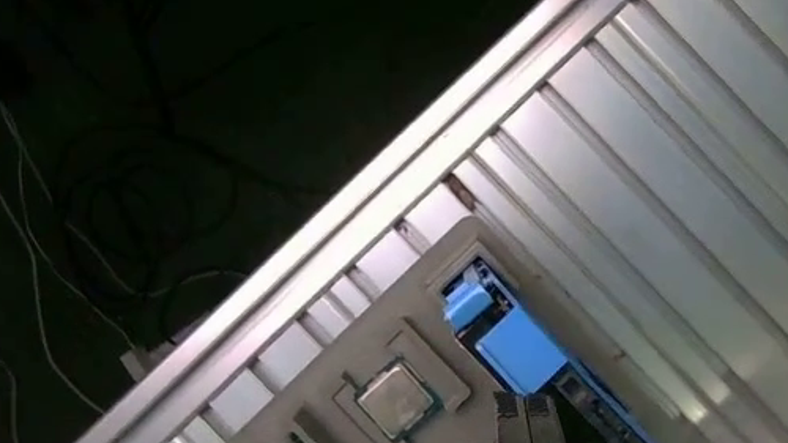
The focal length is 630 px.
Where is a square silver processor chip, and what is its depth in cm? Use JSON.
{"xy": [394, 398], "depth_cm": 34.8}
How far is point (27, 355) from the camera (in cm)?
118.3
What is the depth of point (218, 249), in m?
1.189
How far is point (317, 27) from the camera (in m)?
1.202
